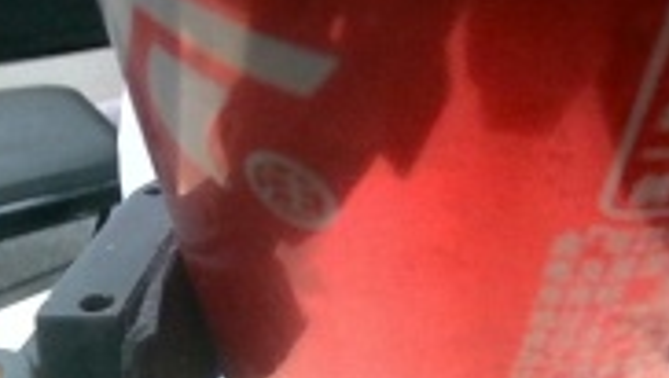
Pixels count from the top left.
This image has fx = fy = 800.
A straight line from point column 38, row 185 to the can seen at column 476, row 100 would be 118.1 cm long.
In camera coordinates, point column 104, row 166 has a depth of 120.8 cm.
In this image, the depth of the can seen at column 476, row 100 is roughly 4.3 cm.
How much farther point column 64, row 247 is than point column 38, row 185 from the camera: 59.5 cm.
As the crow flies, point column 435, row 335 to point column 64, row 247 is 178.4 cm.
